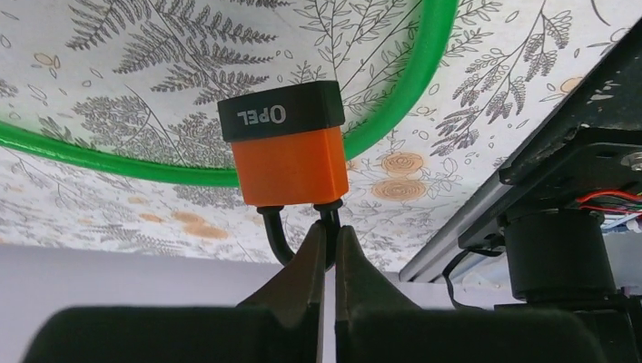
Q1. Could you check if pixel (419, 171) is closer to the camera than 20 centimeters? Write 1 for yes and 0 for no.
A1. 0

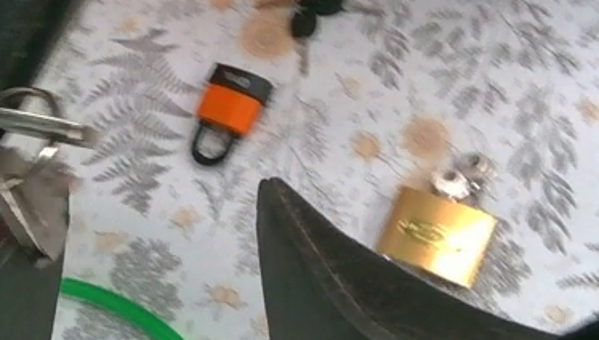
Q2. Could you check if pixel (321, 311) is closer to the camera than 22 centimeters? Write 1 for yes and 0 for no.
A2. 1

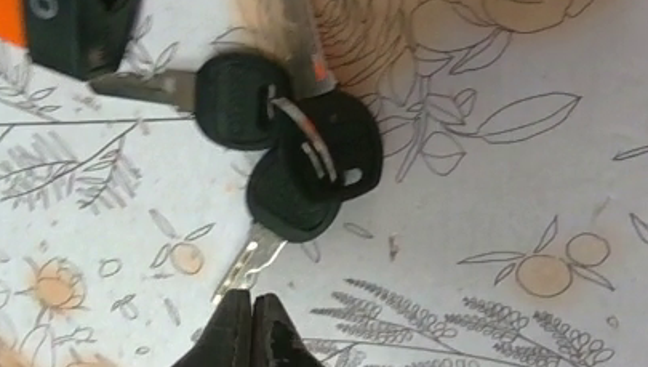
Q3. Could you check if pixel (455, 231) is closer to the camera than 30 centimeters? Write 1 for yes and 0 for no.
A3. 1

